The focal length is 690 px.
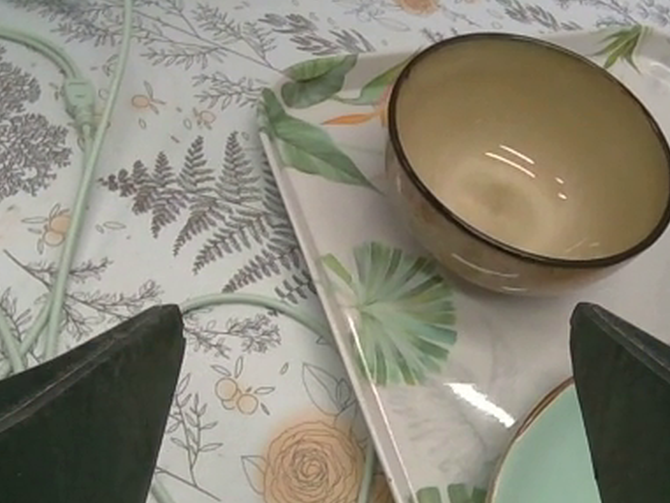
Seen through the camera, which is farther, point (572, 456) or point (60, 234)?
point (60, 234)

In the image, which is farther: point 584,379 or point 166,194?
point 166,194

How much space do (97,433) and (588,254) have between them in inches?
9.81

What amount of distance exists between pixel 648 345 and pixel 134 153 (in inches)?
10.91

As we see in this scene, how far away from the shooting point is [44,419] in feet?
0.302

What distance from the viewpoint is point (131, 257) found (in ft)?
1.016

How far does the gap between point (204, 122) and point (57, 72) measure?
7.8 centimetres

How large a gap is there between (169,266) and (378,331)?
97mm

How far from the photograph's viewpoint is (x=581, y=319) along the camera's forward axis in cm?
14.0

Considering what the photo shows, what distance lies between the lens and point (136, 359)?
0.408ft

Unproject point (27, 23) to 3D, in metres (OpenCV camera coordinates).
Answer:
(-0.161, -0.119, 0.368)

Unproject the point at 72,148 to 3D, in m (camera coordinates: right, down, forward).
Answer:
(-0.124, -0.049, 0.333)

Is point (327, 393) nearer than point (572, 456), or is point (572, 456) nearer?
point (572, 456)

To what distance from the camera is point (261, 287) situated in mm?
313

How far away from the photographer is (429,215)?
269 millimetres

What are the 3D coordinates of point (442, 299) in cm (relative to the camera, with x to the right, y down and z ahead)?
(5.0, 2.2, 31.9)

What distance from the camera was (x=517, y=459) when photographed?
26.0 centimetres

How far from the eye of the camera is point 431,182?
0.335 meters

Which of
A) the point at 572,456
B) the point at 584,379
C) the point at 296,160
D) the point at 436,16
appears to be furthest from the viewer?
the point at 436,16

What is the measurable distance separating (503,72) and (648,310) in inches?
5.41

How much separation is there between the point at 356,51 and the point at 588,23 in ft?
0.577

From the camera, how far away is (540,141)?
0.339 metres

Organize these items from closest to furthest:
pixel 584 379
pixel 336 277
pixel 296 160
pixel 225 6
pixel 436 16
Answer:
pixel 584 379 < pixel 336 277 < pixel 296 160 < pixel 225 6 < pixel 436 16
